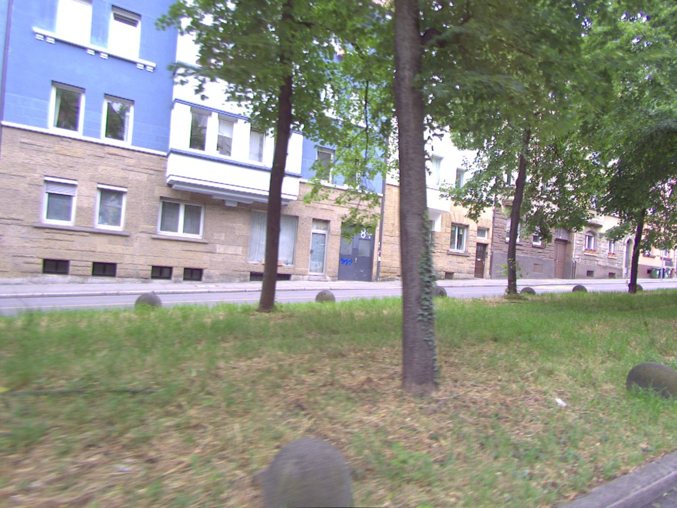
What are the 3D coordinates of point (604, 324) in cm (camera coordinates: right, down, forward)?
(473, 120, 736)

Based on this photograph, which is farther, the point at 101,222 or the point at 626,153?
the point at 101,222

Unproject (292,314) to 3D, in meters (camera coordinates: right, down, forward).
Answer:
(-0.81, 1.03, 7.37)

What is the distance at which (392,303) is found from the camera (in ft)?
29.9

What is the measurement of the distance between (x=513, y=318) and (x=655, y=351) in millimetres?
2010

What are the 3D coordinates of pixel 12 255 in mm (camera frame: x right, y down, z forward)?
(-11111, 49, 14333)

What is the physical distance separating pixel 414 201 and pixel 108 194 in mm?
15437

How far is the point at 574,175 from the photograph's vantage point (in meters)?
12.8

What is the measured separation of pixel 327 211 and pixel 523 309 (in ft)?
42.2

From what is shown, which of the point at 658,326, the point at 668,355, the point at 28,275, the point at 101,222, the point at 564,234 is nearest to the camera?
the point at 668,355

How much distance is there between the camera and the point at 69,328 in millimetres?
5081

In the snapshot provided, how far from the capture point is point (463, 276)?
24.4 metres

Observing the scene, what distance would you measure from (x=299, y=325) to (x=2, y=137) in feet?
46.1

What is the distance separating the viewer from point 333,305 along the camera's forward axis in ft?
28.4

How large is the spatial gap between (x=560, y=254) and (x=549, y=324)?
89.4 ft

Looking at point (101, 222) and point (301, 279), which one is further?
point (301, 279)

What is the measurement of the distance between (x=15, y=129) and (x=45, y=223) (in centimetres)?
314

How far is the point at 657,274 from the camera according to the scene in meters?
33.4

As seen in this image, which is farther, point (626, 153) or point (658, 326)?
point (626, 153)

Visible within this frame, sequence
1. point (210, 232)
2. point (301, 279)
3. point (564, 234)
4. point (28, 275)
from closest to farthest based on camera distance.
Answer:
point (28, 275), point (210, 232), point (301, 279), point (564, 234)

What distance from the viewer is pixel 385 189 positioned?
22.2 metres

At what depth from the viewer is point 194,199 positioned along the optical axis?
57.4 feet

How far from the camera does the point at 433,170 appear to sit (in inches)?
908
